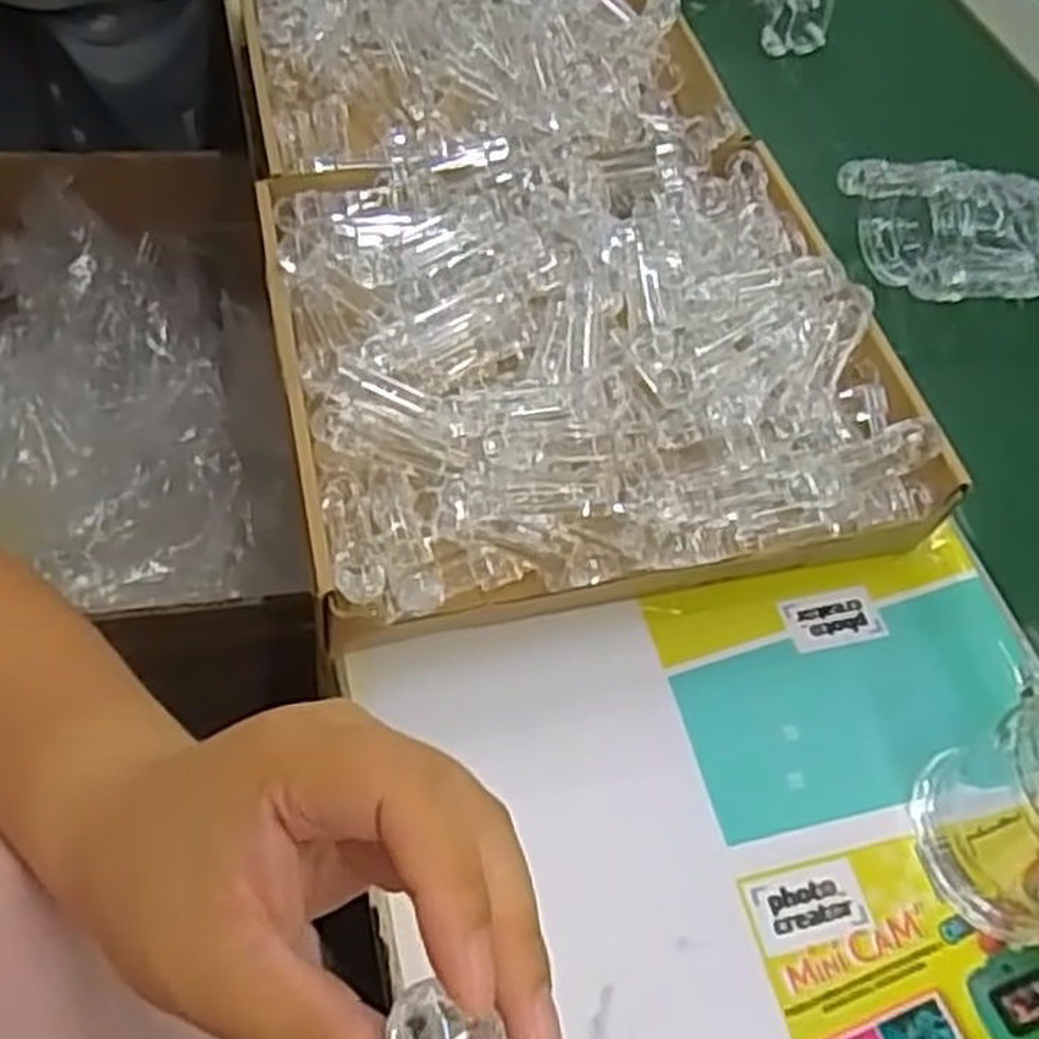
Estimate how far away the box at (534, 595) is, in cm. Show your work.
Edge pixels: (315, 591), (969, 473)
True size ≈ 35.6 cm
Apparent size = √((969 − 315)² + (591 − 473)²) = 665 px
Focal length ≈ 990 px
Depth = focal length × true size ÷ apparent size = 990 × 35.6 ÷ 665 = 53.0 cm
